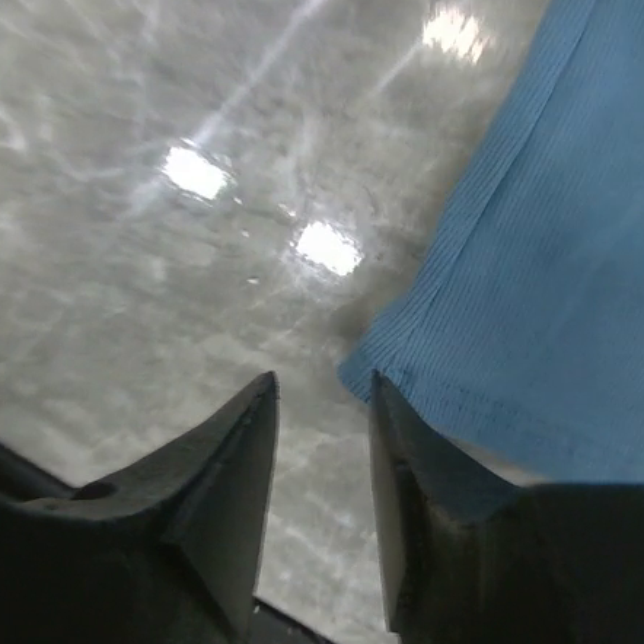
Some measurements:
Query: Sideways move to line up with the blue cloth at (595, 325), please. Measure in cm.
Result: 8.2 cm to the right, more or less.
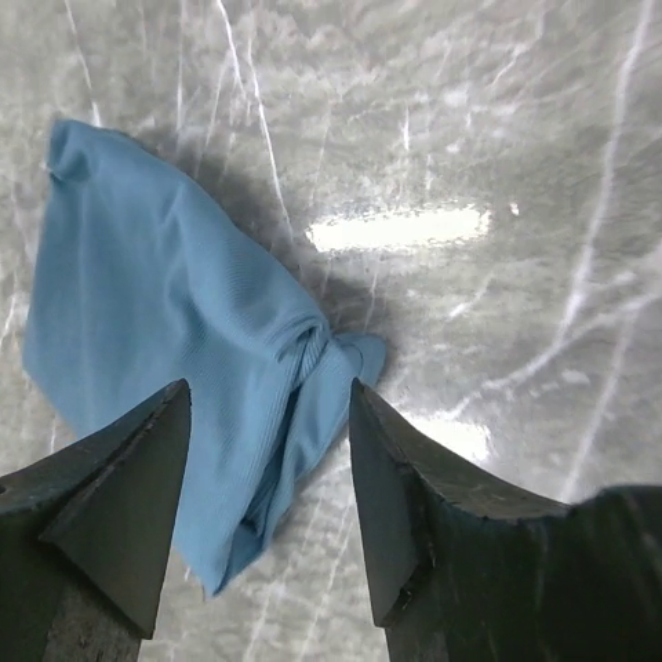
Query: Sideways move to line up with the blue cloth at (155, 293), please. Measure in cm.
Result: 6.1 cm to the left, more or less.
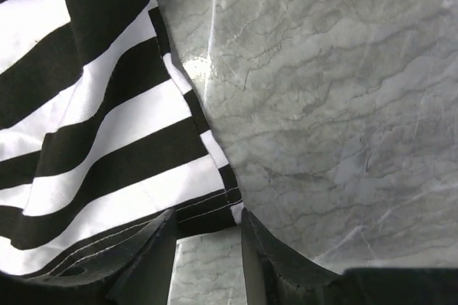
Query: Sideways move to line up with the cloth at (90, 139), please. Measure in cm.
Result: 5.3 cm to the left, more or less.
